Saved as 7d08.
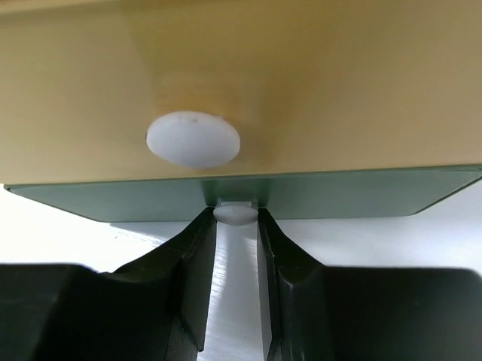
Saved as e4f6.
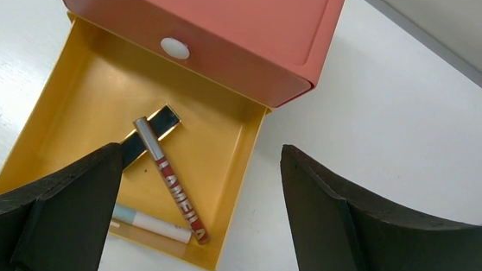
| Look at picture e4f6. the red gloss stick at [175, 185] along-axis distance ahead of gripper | 6.3 cm |
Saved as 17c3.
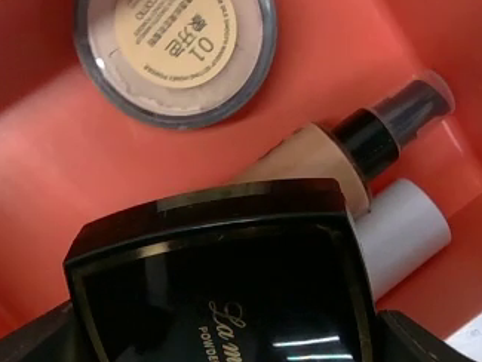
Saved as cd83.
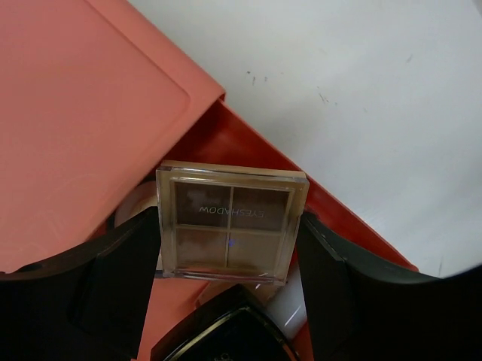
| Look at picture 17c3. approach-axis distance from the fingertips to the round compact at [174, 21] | 8.5 cm |
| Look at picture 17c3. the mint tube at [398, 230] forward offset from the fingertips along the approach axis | 5.1 cm |
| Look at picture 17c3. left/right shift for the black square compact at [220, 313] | 0.2 cm to the left |
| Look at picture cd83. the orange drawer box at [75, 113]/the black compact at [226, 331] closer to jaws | The black compact |
